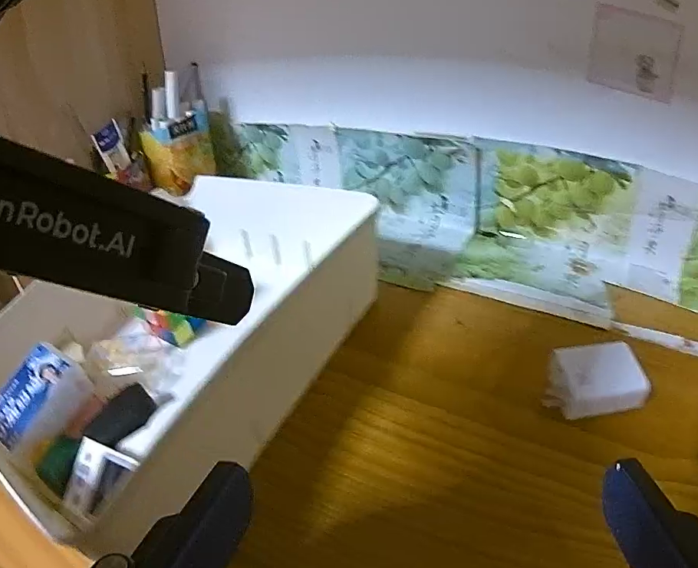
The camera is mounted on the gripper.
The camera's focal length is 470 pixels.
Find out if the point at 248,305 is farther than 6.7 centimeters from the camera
yes

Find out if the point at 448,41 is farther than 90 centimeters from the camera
no

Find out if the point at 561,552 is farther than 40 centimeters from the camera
no

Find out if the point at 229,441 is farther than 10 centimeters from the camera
yes

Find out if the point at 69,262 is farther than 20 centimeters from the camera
no

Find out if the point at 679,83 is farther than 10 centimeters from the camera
yes

